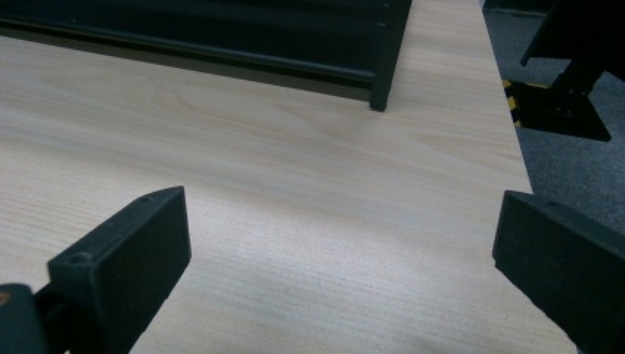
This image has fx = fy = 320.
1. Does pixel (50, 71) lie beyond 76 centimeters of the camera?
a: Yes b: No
b
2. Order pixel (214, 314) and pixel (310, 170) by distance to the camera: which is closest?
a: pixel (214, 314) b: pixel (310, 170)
a
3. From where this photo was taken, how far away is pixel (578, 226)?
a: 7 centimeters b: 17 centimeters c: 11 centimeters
a
